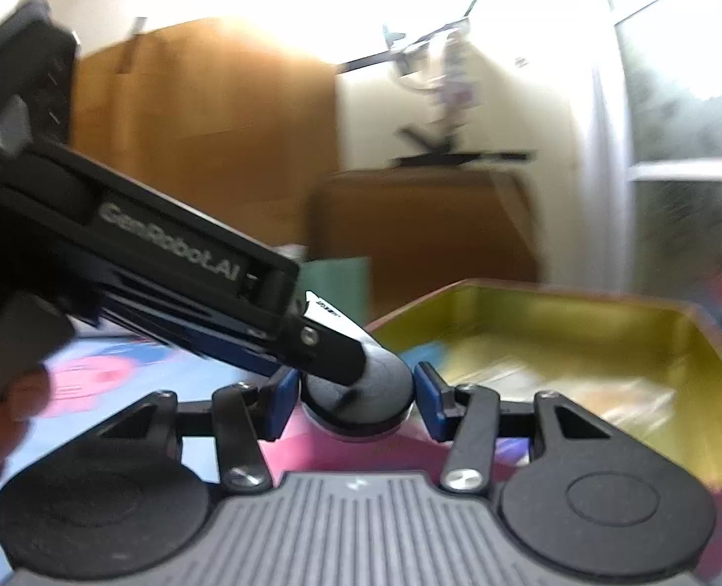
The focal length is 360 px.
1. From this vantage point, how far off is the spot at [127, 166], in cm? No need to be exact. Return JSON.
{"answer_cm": 53}
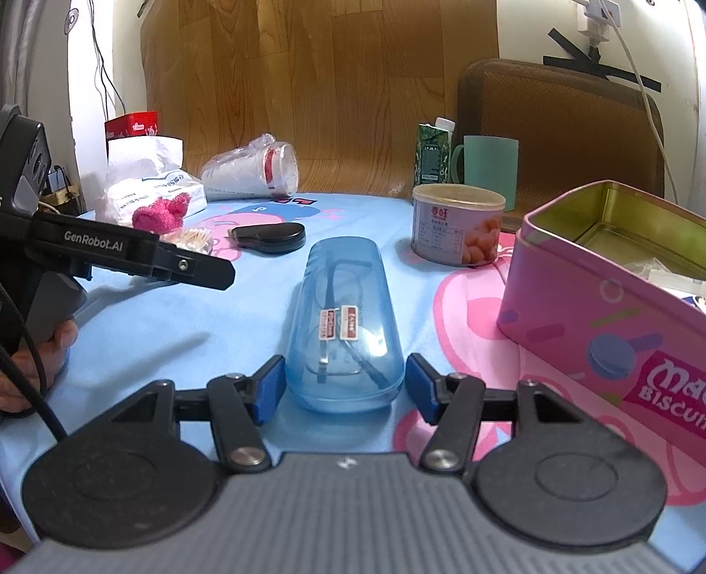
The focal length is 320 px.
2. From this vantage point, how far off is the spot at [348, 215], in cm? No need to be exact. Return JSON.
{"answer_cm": 40}
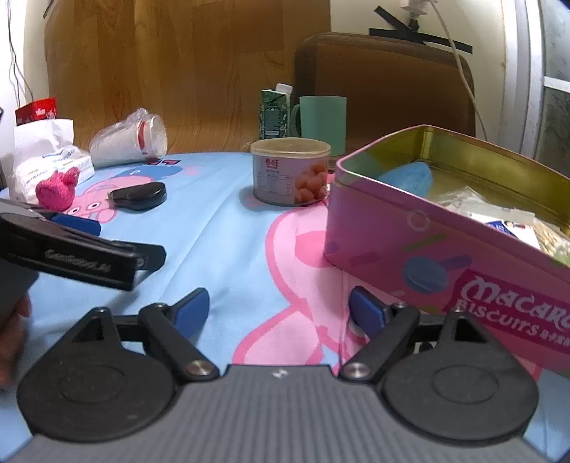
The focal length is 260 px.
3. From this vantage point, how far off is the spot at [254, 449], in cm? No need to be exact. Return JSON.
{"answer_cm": 3}
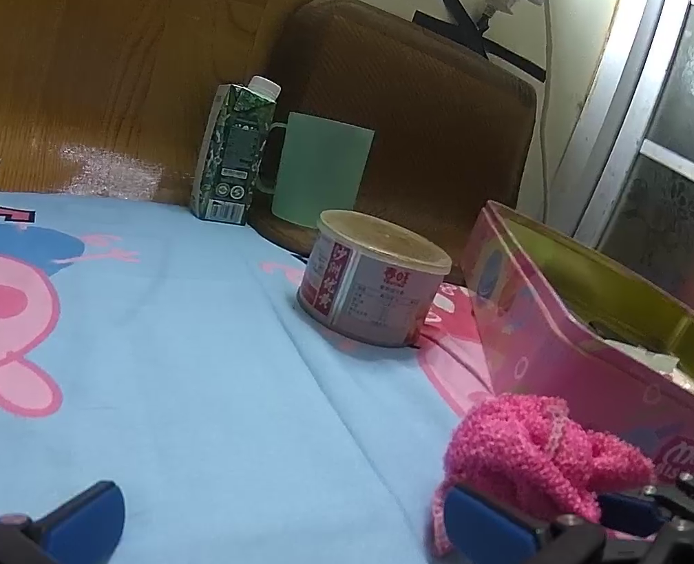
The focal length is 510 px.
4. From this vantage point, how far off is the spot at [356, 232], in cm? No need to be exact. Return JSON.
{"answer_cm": 30}
